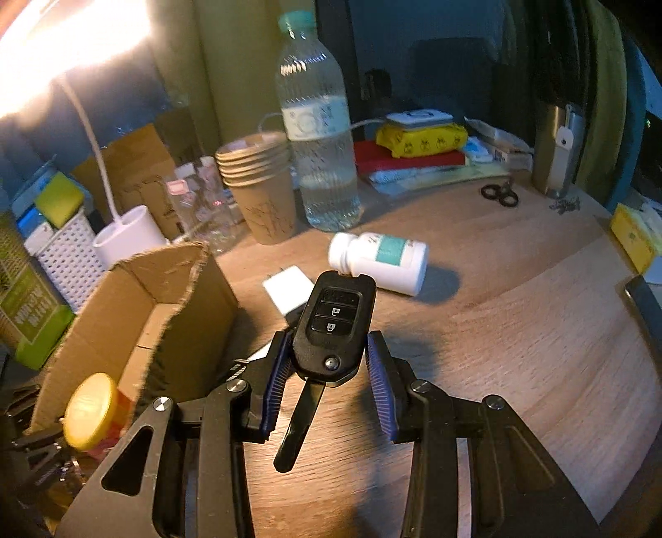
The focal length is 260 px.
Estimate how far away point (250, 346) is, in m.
0.185
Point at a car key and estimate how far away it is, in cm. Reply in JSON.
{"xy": [333, 327], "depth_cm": 11.5}
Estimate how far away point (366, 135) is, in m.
0.387
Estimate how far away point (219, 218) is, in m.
0.256
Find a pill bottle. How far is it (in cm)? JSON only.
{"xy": [381, 263], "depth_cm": 18.1}
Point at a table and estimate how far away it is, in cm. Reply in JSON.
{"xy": [517, 331], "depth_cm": 15.3}
